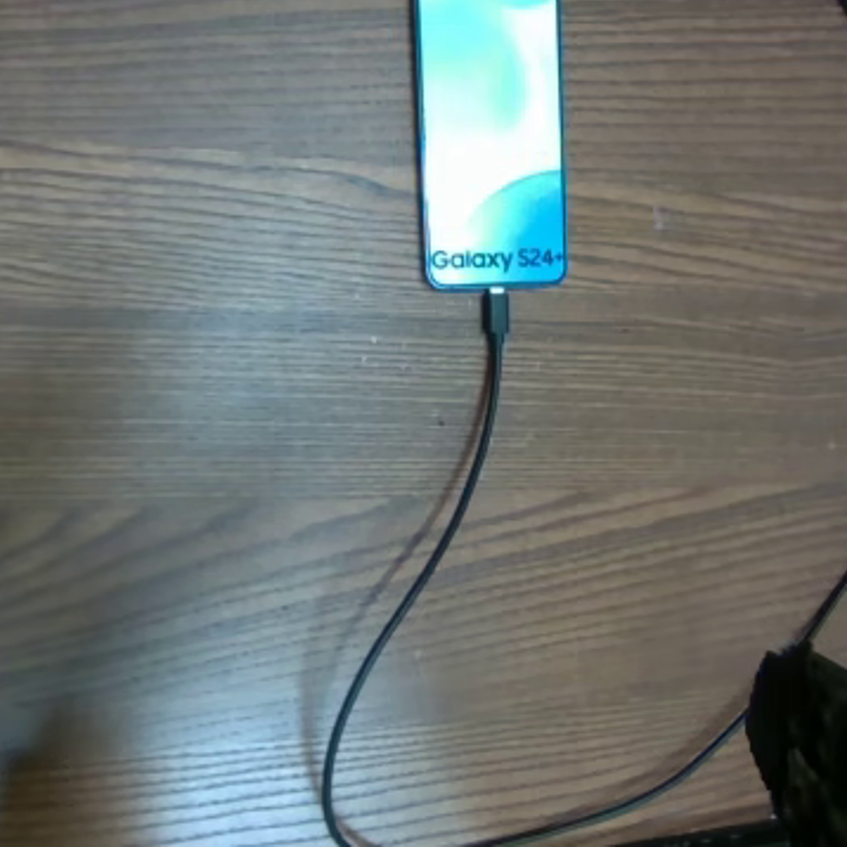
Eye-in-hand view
**If you want to line up with the phone at pixel (483, 34), is it a left or a right move?**
The answer is right.

**Operator here: in the gripper camera, should I jog up or down to aim at the phone at pixel (483, 34)?**
Camera frame says up.

**From the fingertips, how far forward (along the gripper axis) is the phone at pixel (483, 34)?**
Around 0.346 meters to go.

